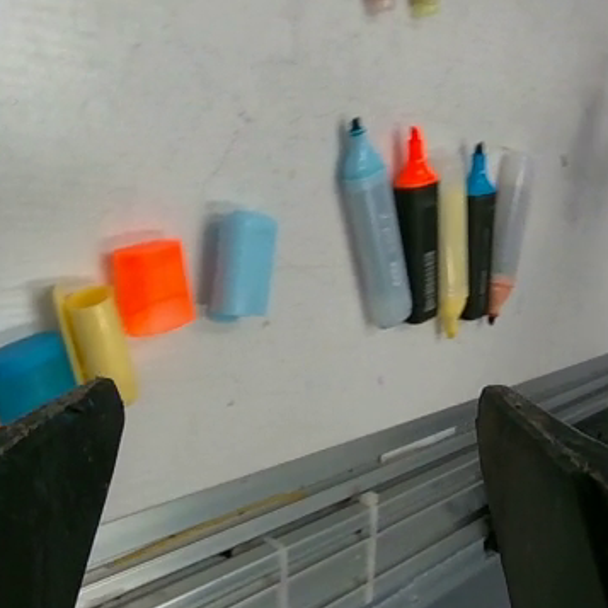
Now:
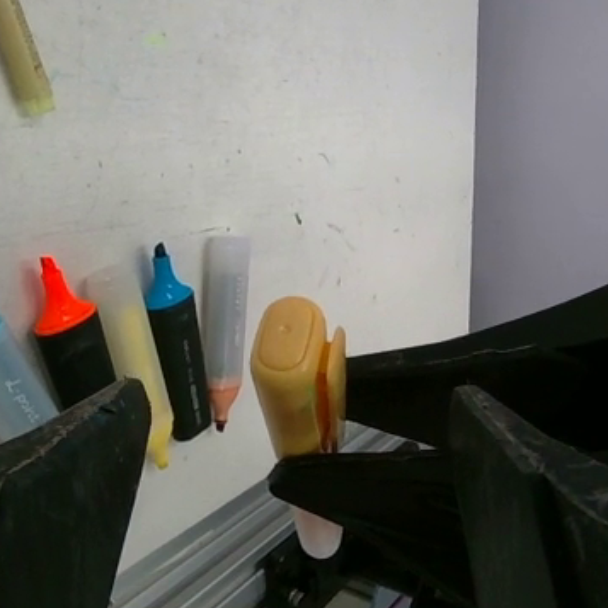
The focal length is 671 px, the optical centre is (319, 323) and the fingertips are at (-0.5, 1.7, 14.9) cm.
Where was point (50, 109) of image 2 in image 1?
[431, 14]
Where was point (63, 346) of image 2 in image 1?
[414, 201]
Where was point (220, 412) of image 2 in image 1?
[494, 306]
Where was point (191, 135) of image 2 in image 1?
[505, 65]
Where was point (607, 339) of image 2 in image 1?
out of view
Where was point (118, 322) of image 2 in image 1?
[448, 195]
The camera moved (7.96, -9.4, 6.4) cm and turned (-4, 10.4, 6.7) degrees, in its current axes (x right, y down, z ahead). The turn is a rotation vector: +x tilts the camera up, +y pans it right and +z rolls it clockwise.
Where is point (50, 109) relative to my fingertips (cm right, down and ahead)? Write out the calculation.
In image 1: (431, 14)
Lens distortion: small
Without the rotation = (431, 14) rotated by (4, -10.4, -6.7) degrees = (270, -46)
Shift in x = 270 - 50 = 220 px
Pixels from centre = 270 - 319 = -49 px
Depth = (focal length * move right - pixels from centre * move ahead) / shift = (671 * 7.96 - (-49) * 6.4) / 220 = (5341.16 - (-313.6)) / 220 = 5654.76 / 220 = 25.7 cm
Right of the camera = (x - centre x) * depth / focal length = (50 - 319) * 25.7 / 671 = -10.3 cm
Down from the camera = (y - centre y) * depth / focal length = (109 - 323) * 25.7 / 671 = -8.2 cm
From the fingertips = (right, down, depth) - fingertips = (-10.3, -8.2, 25.7) - (-0.5, 1.7, 14.9) = (-9.8, -9.9, 10.8) cm
If I closed now, would that point be between the fingertips? no
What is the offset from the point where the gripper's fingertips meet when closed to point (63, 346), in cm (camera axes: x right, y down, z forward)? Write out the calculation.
In image 1: (414, 201)
Lens distortion: small
Without the rotation = (414, 201) rotated by (4, -10.4, -6.7) degrees = (275, 150)
Shift in x = 275 - 63 = 212 px
Pixels from centre = 275 - 319 = -44 px
Depth = (focal length * move right - pixels from centre * move ahead) / shift = (671 * 7.96 - (-44) * 6.4) / 212 = (5341.16 - (-281.6)) / 212 = 5622.76 / 212 = 26.5 cm
Right of the camera = (x - centre x) * depth / focal length = (63 - 319) * 26.5 / 671 = -10.1 cm
Down from the camera = (y - centre y) * depth / focal length = (346 - 323) * 26.5 / 671 = 0.9 cm
From the fingertips = (right, down, depth) - fingertips = (-10.1, 0.9, 26.5) - (-0.5, 1.7, 14.9) = (-9.6, -0.8, 11.6) cm
If I closed now, would that point be between the fingertips? no
